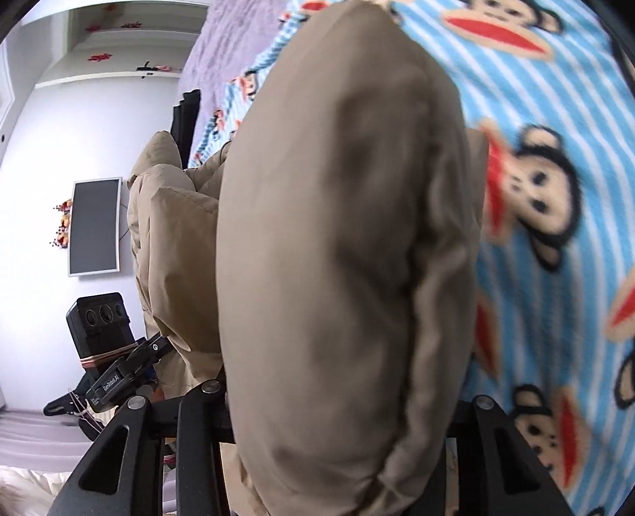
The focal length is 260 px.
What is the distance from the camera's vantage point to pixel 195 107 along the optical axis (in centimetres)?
63.4

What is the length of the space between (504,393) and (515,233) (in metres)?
0.103

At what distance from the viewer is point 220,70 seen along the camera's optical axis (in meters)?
0.460

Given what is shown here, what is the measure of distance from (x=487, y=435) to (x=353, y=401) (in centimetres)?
5.0

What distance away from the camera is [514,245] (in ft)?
0.394

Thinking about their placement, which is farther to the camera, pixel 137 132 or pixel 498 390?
pixel 137 132

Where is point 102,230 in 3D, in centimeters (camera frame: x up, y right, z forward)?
(22.2, -151.1, 134.0)

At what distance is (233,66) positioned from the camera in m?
0.407

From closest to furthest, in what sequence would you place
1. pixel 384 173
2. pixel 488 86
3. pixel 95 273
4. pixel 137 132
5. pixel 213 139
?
pixel 384 173
pixel 488 86
pixel 213 139
pixel 95 273
pixel 137 132

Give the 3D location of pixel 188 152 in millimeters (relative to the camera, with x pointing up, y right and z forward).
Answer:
(346, -410, 702)

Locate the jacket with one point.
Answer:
(341, 238)

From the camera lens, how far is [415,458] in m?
0.047

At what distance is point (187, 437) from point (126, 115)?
241.0cm

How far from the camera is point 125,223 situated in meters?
1.497

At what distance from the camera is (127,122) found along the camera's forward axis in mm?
1457

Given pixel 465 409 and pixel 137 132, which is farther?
pixel 137 132

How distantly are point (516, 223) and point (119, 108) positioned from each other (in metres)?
2.489

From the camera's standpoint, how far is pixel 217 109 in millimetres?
417

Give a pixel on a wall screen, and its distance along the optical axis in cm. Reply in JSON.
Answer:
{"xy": [94, 226], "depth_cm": 129.7}

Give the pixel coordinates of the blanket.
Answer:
(567, 196)
